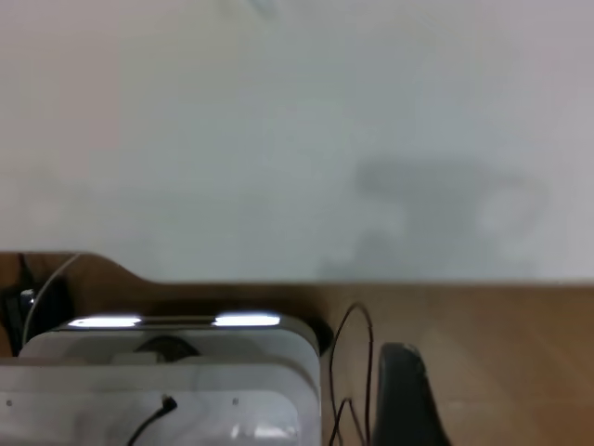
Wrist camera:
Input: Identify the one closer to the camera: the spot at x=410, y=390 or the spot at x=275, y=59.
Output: the spot at x=410, y=390
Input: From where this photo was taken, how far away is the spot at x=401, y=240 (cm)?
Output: 43.7 cm
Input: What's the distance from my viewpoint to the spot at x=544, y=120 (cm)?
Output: 42.4 cm
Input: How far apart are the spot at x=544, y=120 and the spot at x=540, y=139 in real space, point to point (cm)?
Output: 1.4 cm
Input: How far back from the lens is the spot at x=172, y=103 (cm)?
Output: 43.1 cm
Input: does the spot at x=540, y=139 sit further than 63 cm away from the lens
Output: no
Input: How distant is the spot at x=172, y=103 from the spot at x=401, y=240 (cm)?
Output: 20.4 cm
